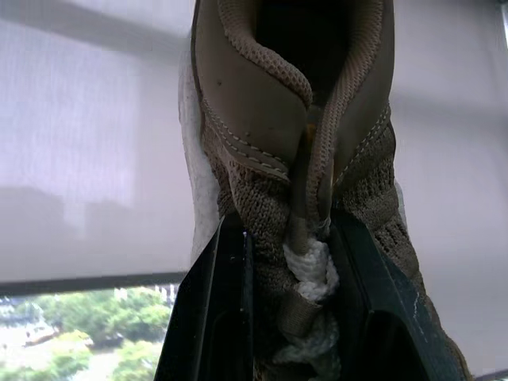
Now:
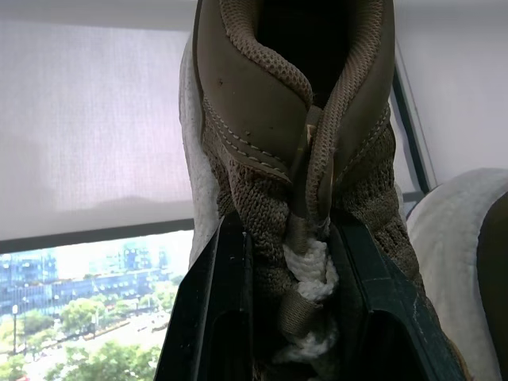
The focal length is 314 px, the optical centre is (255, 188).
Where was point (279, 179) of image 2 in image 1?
moved
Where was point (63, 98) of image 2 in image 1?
out of view
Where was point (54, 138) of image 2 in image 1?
out of view
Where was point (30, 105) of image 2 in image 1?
out of view
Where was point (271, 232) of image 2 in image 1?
moved
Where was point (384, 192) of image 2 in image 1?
on the gripper
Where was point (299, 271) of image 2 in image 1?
moved
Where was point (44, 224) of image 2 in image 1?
out of view
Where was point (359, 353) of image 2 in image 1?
on the gripper
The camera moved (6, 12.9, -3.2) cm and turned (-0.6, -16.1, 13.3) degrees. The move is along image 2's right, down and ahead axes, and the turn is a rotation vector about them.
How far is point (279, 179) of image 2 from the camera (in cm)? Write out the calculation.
Match in image 1: it moved, so can't triangulate
Depth ~ 7.2 cm
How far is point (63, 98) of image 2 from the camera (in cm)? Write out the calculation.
Match in image 1: out of view, so can't triangulate
Depth ~ 84.4 cm
